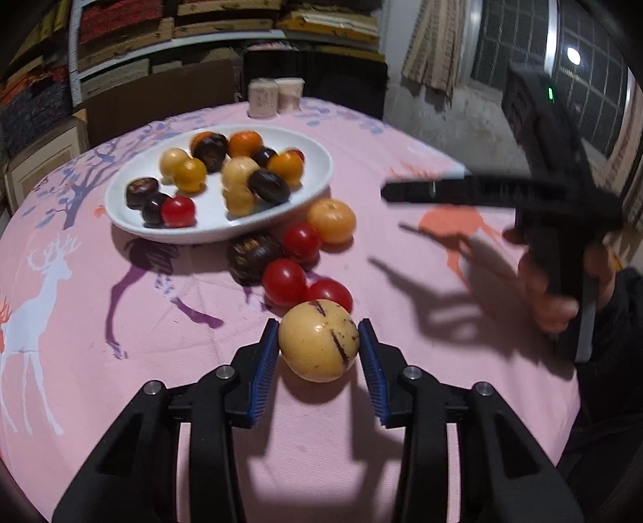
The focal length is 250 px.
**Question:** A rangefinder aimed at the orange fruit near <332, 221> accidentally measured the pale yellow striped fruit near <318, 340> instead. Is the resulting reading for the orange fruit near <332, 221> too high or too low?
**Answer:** too low

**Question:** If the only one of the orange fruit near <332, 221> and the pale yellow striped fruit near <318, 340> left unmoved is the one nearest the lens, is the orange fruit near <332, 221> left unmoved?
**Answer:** no

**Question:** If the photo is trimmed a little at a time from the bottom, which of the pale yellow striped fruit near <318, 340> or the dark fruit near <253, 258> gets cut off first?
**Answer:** the pale yellow striped fruit

